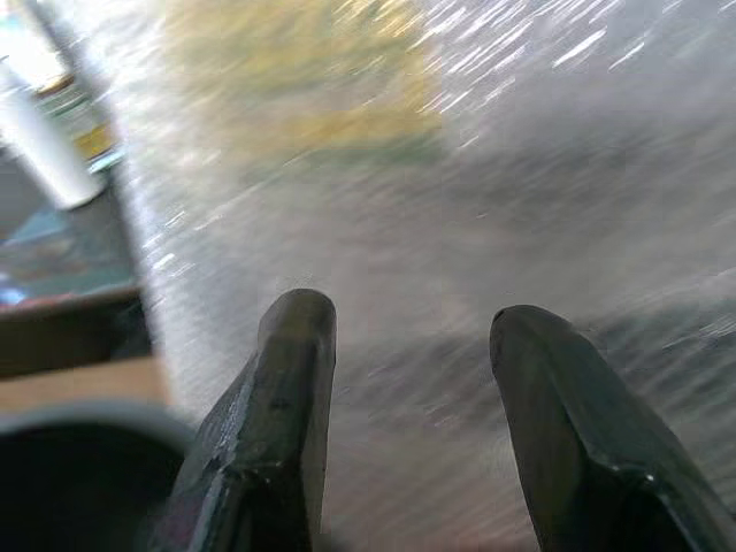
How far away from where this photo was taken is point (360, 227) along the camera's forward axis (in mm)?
163

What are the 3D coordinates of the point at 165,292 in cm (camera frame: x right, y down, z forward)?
(-8.7, 0.8, 19.8)

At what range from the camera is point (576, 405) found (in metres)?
0.065

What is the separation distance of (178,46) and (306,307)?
0.101m

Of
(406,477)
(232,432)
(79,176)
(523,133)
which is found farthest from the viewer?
(79,176)

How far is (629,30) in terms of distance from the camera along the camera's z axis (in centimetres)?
11.2

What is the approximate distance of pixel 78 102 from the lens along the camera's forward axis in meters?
0.590

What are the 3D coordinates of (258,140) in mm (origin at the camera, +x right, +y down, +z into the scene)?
(-37, -44, 153)

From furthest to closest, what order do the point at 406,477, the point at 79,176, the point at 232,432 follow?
the point at 79,176 → the point at 406,477 → the point at 232,432

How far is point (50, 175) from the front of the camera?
0.549 metres

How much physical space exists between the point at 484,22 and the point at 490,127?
1.06 inches

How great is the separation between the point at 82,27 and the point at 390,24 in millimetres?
97

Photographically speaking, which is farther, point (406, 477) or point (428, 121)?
point (406, 477)

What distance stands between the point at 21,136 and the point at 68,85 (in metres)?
0.101

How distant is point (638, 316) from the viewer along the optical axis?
0.153m

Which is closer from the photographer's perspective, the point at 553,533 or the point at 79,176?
the point at 553,533

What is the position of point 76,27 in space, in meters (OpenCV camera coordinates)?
(-0.091, -0.076, 0.144)

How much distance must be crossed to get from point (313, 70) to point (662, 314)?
5.19 inches

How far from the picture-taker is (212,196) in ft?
0.554

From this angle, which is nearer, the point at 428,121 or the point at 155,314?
the point at 428,121

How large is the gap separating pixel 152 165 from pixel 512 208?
0.122 m

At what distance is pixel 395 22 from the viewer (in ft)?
0.397

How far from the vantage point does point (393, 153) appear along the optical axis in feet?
0.476
